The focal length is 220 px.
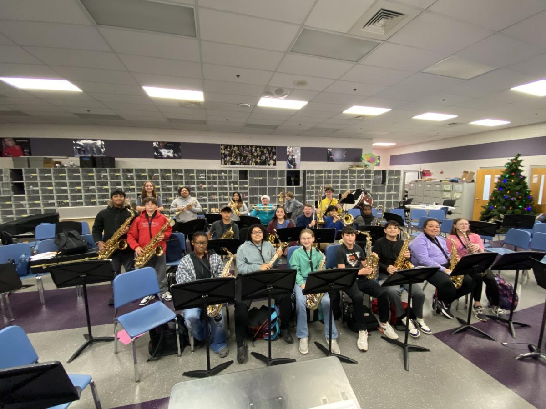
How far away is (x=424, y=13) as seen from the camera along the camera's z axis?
8.95ft

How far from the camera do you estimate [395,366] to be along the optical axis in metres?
2.65

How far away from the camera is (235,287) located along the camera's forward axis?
2.42 m

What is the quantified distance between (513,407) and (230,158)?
951 centimetres

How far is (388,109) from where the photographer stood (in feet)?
21.4

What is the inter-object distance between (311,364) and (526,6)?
4.51m

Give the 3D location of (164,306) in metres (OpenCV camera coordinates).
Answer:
(-1.45, 1.37, 2.97)

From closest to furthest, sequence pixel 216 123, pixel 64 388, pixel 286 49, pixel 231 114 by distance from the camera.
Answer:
pixel 64 388
pixel 286 49
pixel 231 114
pixel 216 123

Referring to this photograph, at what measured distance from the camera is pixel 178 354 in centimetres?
285

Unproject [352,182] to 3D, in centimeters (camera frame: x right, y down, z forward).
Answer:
(387, -107, 1083)

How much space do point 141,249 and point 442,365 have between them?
4634 mm

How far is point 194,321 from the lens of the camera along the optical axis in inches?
112

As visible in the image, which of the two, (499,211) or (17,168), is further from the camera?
(499,211)

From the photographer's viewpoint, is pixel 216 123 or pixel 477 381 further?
pixel 216 123

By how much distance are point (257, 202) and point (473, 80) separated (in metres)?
7.64

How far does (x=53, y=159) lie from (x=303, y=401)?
34.5 ft

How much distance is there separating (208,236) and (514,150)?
41.7ft

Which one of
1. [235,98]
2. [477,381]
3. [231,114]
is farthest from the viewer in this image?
[231,114]

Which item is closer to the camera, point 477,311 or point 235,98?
point 477,311

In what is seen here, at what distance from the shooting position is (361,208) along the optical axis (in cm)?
673

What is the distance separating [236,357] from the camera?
282cm

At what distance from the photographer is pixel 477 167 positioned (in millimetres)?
10547

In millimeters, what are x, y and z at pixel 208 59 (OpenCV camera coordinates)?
(-1085, -2432, 3721)
